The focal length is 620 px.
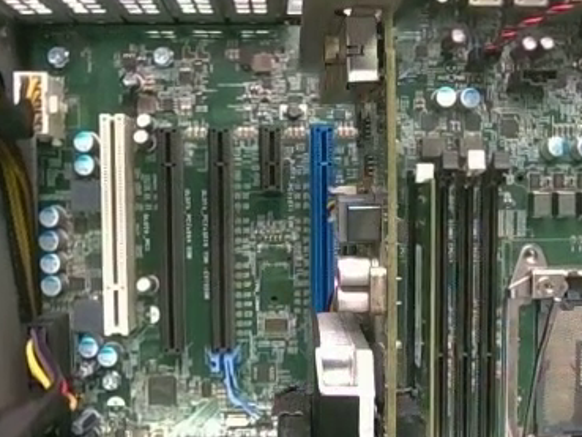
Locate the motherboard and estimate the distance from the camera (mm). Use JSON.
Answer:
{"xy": [248, 231], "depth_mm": 255}

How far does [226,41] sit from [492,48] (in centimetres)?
10.5

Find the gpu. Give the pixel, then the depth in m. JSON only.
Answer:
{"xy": [347, 392], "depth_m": 0.122}

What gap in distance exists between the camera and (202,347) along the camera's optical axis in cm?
25.7

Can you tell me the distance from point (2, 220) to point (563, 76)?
0.232 m

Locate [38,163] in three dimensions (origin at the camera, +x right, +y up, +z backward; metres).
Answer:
(-0.102, 0.022, -0.253)

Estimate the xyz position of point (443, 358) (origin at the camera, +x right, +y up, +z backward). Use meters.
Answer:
(0.064, -0.058, -0.256)

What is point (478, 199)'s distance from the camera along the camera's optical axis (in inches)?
9.99

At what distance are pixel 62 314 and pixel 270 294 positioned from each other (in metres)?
0.084

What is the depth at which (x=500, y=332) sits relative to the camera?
258 millimetres

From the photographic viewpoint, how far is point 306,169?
255 mm

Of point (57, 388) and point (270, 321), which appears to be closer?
point (57, 388)

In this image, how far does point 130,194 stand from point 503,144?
154 millimetres

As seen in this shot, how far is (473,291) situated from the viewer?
0.256 m

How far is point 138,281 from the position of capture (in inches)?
9.61

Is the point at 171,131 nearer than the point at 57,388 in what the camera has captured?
No

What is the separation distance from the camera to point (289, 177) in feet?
0.836

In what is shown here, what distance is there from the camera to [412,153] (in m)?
0.255
